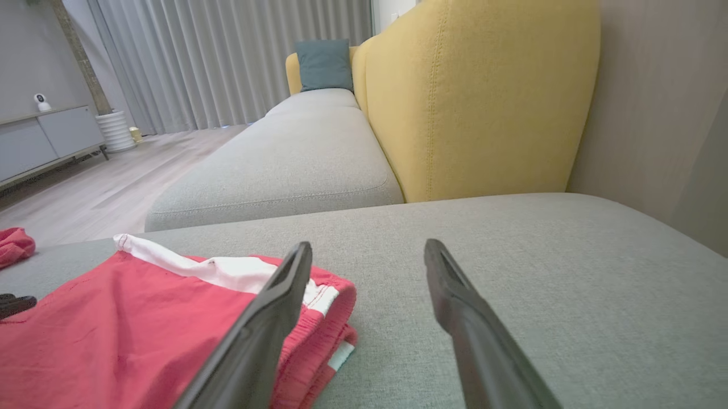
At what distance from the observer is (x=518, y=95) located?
1.438 feet

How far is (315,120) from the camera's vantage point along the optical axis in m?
1.09

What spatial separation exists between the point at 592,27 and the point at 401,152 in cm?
36.6

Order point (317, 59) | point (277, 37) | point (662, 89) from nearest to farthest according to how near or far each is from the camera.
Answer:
point (662, 89), point (317, 59), point (277, 37)

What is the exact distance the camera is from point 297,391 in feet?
0.53

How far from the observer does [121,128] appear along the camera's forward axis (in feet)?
8.94

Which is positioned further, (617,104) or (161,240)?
(617,104)

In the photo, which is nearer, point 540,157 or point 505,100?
point 505,100

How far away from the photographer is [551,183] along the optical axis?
53.0cm

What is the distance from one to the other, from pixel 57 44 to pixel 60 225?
2.29 meters

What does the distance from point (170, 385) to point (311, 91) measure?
99.77 inches

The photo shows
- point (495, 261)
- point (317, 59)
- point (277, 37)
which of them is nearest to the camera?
point (495, 261)

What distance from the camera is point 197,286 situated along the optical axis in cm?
23.9

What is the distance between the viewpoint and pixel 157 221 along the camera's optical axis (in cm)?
56.0

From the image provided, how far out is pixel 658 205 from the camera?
396mm

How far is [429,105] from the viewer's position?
0.47 metres

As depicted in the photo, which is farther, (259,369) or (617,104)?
(617,104)

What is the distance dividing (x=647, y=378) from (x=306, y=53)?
2.83m

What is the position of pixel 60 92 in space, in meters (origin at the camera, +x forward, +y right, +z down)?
(2.376, -2.755, -1.220)

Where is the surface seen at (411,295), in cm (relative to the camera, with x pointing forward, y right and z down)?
(23.7, 4.0, 5.8)

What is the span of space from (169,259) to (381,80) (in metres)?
0.78

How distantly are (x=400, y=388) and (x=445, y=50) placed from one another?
455 millimetres

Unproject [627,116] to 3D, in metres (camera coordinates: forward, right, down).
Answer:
(0.423, 0.415, -0.175)
